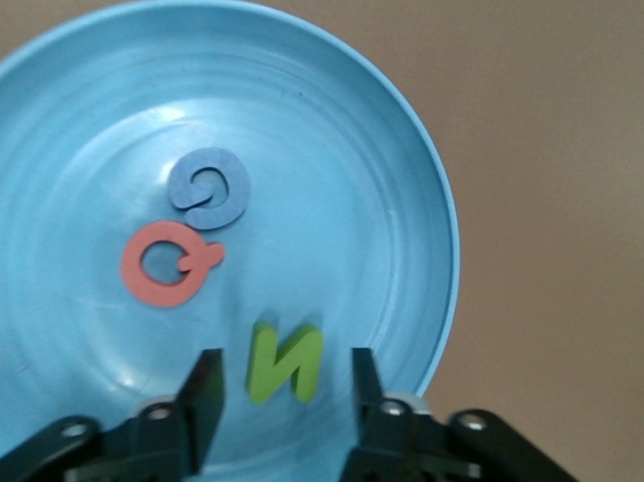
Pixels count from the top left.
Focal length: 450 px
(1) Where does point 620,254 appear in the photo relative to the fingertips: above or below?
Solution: Above.
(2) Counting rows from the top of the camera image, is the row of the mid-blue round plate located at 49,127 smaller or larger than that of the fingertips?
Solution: Smaller.
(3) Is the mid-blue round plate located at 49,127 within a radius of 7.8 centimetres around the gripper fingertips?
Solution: No.
